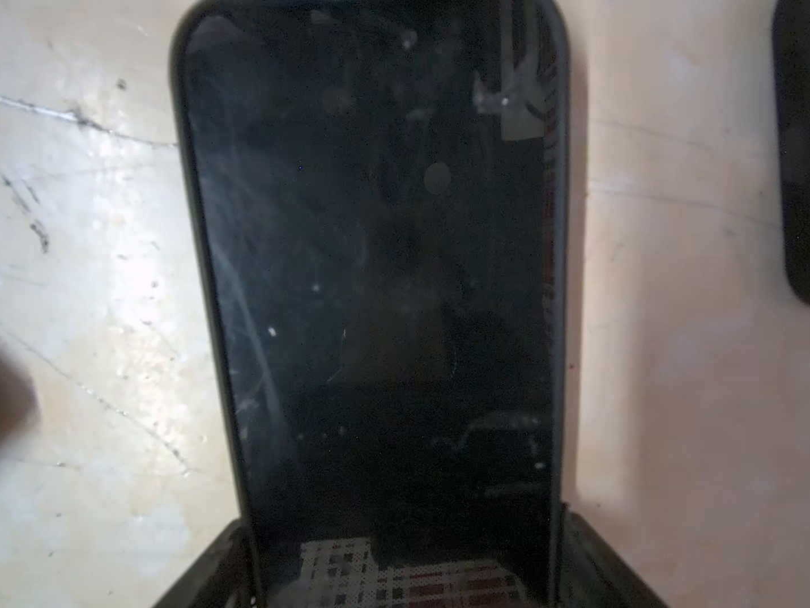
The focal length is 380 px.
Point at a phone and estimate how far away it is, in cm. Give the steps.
Pixel: (377, 295)
Endpoints: (213, 340), (564, 340)
Span in the image = 564 - 213 = 351 px
Real span ≈ 7.7 cm
Distance = focal length * real span / span in the image = 380 * 7.7 / 351 = 8.3 cm
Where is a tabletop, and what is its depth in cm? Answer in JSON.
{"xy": [88, 471], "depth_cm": 9.3}
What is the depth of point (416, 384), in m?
0.085
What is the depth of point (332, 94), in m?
0.075
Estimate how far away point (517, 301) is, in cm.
8.3
